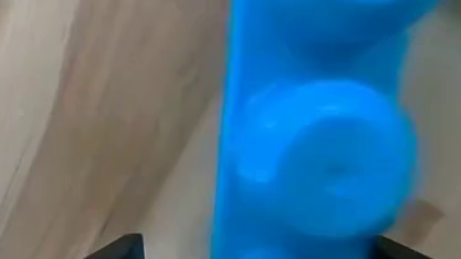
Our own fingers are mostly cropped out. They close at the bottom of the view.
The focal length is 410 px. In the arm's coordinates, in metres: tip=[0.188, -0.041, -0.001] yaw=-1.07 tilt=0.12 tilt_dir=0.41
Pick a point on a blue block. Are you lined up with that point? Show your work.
Blue block: at (316, 180)
Spot straight below the gripper: (256, 254)
Gap right in the picture ≈ 0.008 m
Gap up in the picture ≈ 0.027 m
Picture right, in the arm's axes = (cos(yaw), sin(yaw)) = (cos(-1.07), sin(-1.07)) = (0.480, -0.877)
Picture up, in the arm's axes = (-sin(yaw), cos(yaw)) = (0.877, 0.480)
Move = gap right × picture right + gap up × picture up = 0.008 × (0.480, -0.877) + 0.027 × (0.877, 0.480) = (0.028, 0.006) m
Goal = tip + move = (0.188, -0.041) + (0.028, 0.006) = (0.216, -0.035) m
Length of the move = √(0.028² + 0.006²) = 0.029 m
Lined up (within 0.02 m)? 0.029 ≥ 0.02, so no
